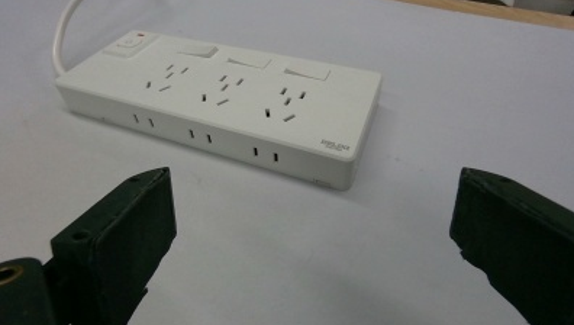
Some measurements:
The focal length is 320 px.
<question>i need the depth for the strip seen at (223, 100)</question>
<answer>19.3 cm.</answer>
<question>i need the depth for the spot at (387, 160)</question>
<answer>19.0 cm.</answer>
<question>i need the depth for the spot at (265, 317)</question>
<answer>13.1 cm.</answer>
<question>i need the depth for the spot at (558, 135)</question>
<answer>20.0 cm.</answer>
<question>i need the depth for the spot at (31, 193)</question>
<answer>17.9 cm.</answer>
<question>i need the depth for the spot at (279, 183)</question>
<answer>18.0 cm.</answer>
